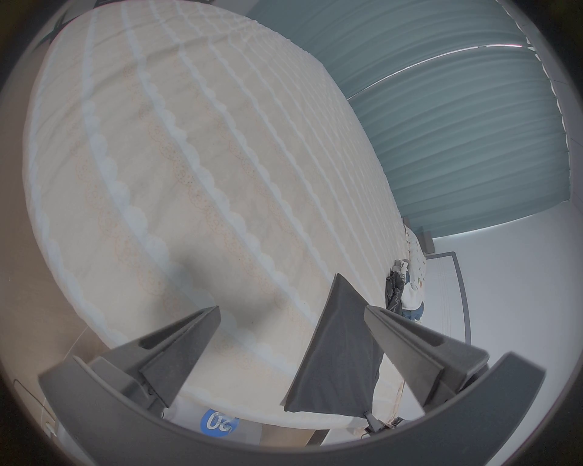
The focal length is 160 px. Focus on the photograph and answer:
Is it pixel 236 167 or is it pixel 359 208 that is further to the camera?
pixel 359 208

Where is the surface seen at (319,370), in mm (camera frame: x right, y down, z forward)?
(40, 197, 179)

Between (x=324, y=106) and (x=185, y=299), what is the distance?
0.640 m

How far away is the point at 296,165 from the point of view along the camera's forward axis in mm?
254

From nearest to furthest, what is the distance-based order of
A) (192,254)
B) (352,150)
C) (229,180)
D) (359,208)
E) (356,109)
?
(192,254) → (229,180) → (359,208) → (352,150) → (356,109)

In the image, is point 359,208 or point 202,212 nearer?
point 202,212

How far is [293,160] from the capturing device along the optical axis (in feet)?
0.821

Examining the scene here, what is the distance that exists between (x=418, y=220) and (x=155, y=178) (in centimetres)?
203.6

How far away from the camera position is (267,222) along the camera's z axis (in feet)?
0.622

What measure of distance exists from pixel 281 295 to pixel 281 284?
13 mm

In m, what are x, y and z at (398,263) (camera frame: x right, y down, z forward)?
(0.510, 0.146, 0.653)

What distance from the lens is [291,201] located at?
228 mm

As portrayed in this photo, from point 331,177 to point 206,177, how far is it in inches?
10.73

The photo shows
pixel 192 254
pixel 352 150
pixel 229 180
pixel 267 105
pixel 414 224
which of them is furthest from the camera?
pixel 414 224

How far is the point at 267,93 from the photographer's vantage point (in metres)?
0.240

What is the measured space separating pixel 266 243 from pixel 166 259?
10.5 cm

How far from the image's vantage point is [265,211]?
0.190m

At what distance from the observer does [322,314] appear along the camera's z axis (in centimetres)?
22.3

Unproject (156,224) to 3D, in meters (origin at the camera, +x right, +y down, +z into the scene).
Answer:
(-0.110, -0.006, 0.104)

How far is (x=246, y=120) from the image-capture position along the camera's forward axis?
0.192m

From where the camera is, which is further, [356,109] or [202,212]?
[356,109]

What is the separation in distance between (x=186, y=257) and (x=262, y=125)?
216 mm

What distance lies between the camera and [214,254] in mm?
137
